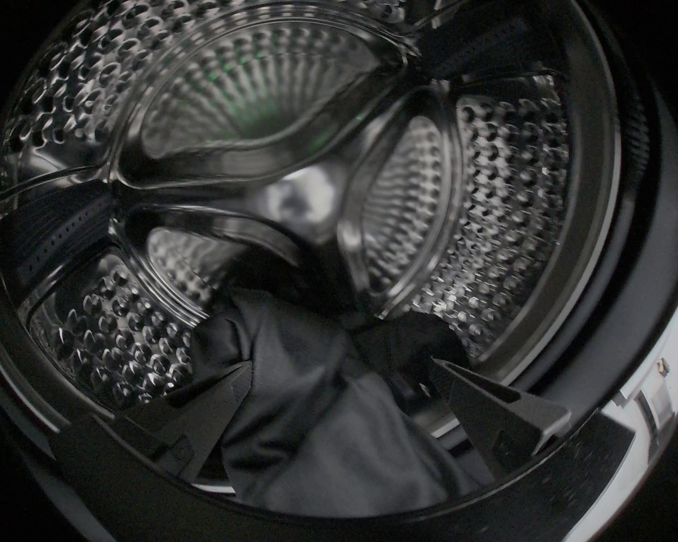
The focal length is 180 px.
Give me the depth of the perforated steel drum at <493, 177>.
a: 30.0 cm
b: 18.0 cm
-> b
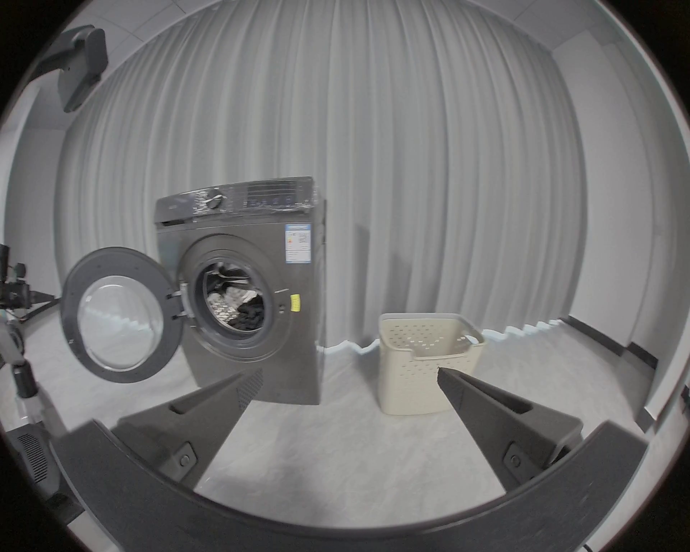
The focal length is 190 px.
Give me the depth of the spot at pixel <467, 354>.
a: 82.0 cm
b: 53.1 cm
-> b
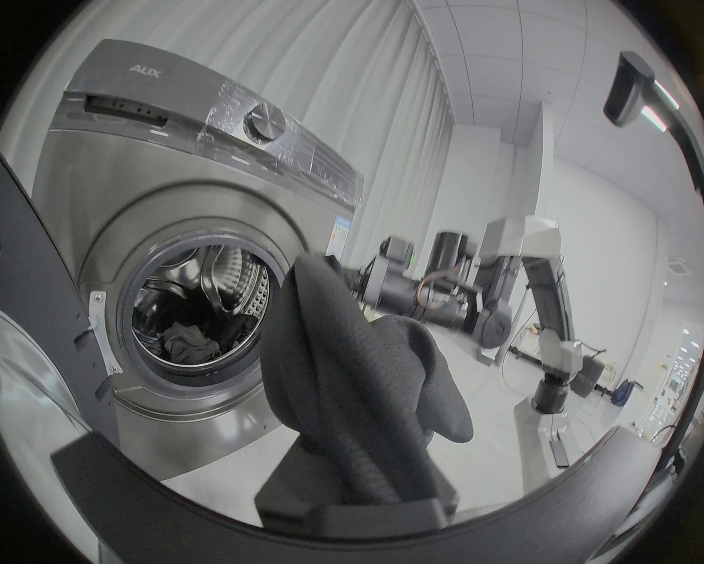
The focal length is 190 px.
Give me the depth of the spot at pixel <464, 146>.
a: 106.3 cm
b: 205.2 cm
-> b
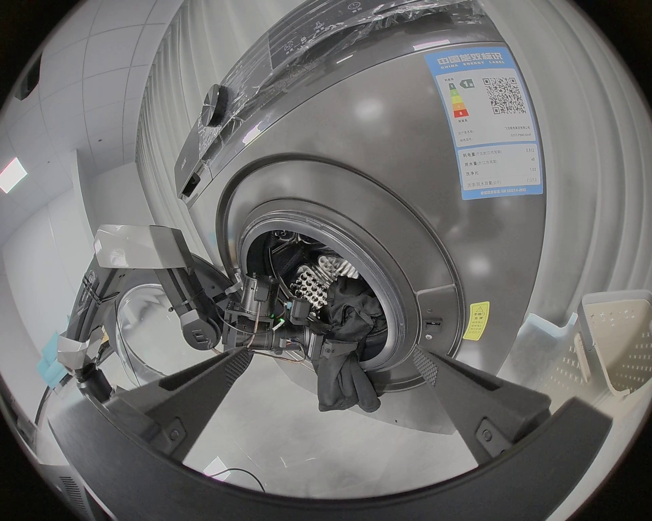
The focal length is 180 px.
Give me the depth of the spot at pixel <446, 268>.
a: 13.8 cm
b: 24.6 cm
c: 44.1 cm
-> a
